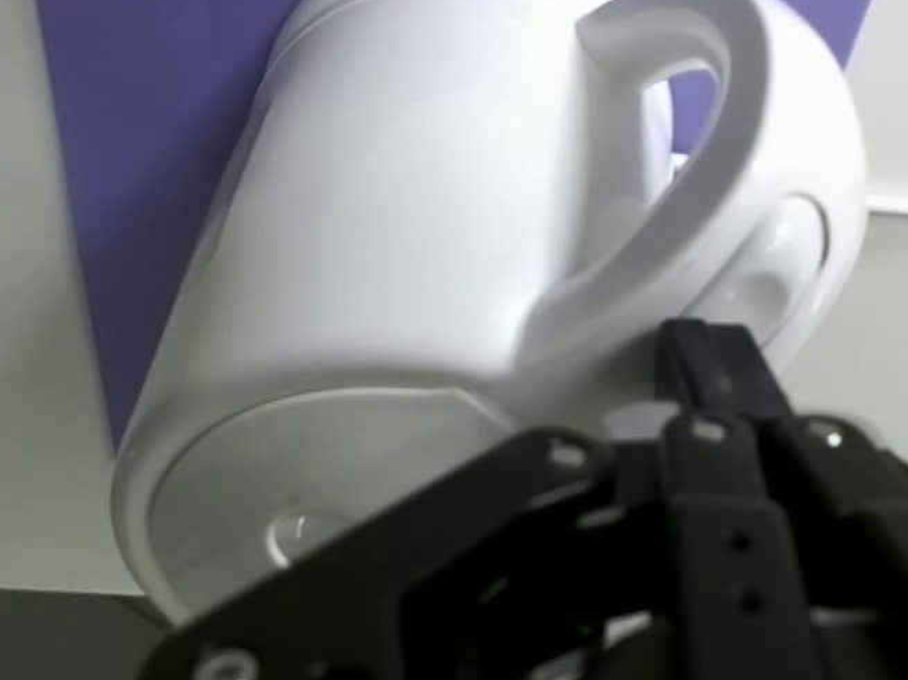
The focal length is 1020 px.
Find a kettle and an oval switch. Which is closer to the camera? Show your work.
Kettle: pixel (383, 190), depth: about 20.7 cm
Oval switch: pixel (775, 273), depth: about 17.5 cm
Depths: 17.5 < 20.7
Answer: oval switch
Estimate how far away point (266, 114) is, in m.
0.268
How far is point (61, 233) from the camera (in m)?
0.383
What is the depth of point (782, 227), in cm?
17.5
